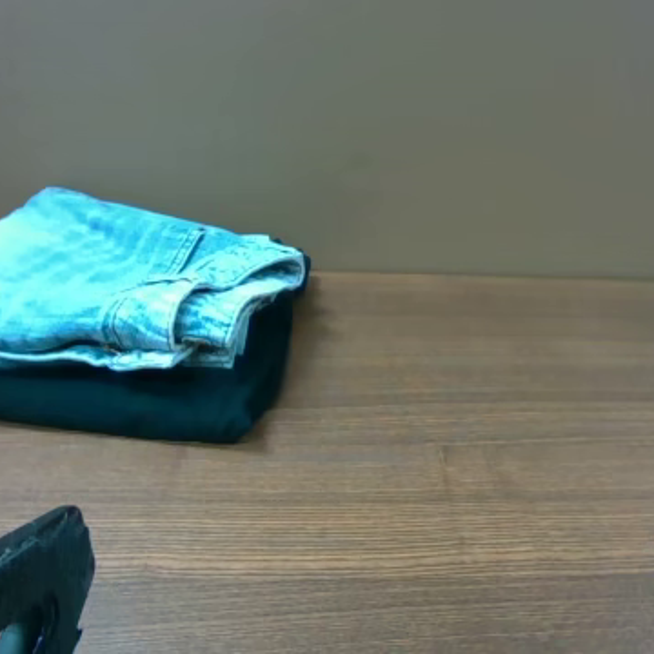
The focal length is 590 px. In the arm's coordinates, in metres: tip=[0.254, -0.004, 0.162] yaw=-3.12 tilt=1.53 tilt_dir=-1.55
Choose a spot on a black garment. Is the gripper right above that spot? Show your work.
Black garment: pixel (200, 406)
Where the gripper would land: below the image
Offset right in the image ≈ -0.103 m
Offset up in the image ≈ 0.238 m
Image right, in the arm's axes = (cos(yaw), sin(yaw)) = (cos(-3.12), sin(-3.12)) = (-1.000, -0.022)
Image up, in the arm's axes = (-sin(yaw), cos(yaw)) = (0.022, -1.000)
Move = offset right × image right + offset up × image up = -0.103 × (-1.000, -0.022) + 0.238 × (0.022, -1.000) = (0.108, -0.236) m
New position = tip + move = (0.254, -0.004) + (0.108, -0.236) = (0.362, -0.240) m
Distance to move = √(0.108² + (-0.236)²) = 0.260 m
Lined up (within 0.02 m)? 0.260 ≥ 0.02, so no
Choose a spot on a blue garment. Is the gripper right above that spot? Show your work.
Blue garment: pixel (22, 306)
Where the gripper would land: below the image
Offset right in the image ≈ -0.224 m
Offset up in the image ≈ 0.274 m
Image right, in the arm's axes = (cos(yaw), sin(yaw)) = (cos(-3.12), sin(-3.12)) = (-1.000, -0.022)
Image up, in the arm's axes = (-sin(yaw), cos(yaw)) = (0.022, -1.000)
Move = offset right × image right + offset up × image up = -0.224 × (-1.000, -0.022) + 0.274 × (0.022, -1.000) = (0.230, -0.269) m
New position = tip + move = (0.254, -0.004) + (0.230, -0.269) = (0.484, -0.273) m
Distance to move = √(0.230² + (-0.269)²) = 0.354 m
Lined up (within 0.02 m)? 0.354 ≥ 0.02, so no
